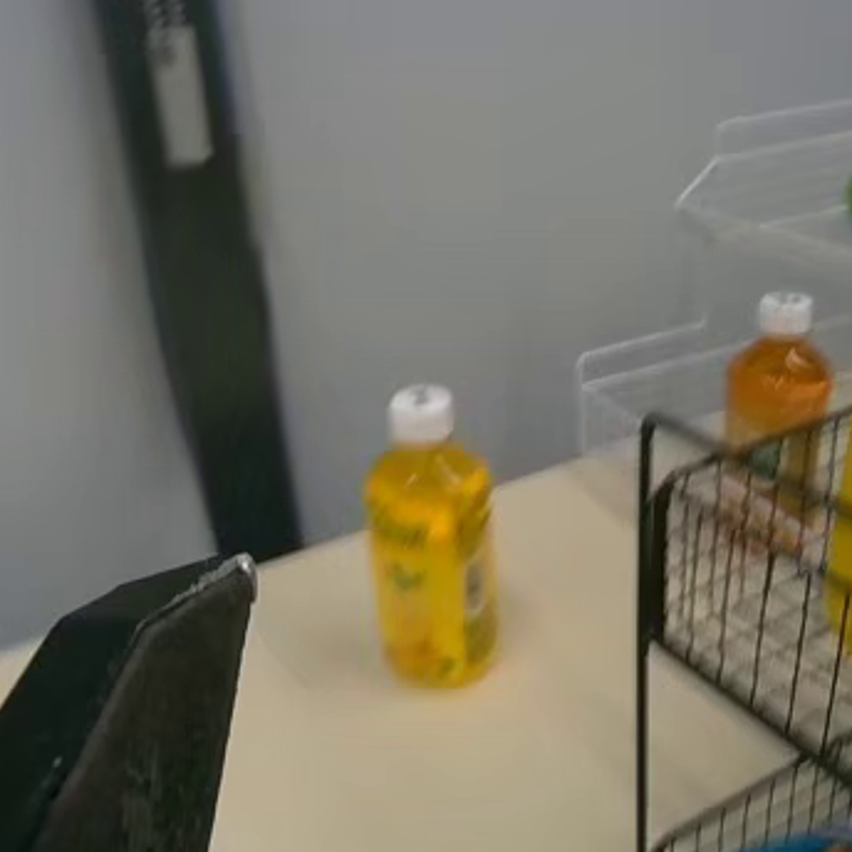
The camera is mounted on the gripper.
Prompt: At what distance from the camera does the small yellow bottle at (424,548) appear, in mm?
Response: 473 millimetres

Prompt: gripper aperture needed for the small yellow bottle at (424,548), in mm?
Response: 60 millimetres

Prompt: How much length does the small yellow bottle at (424,548) have, in mm?
Response: 159 millimetres

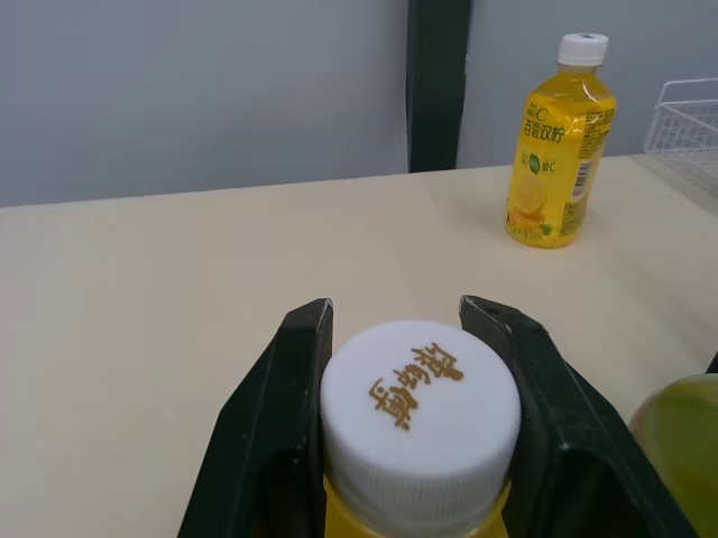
Prompt: At what distance from the camera does the small yellow bottle at (558,140) appear, in mm?
Response: 319 millimetres

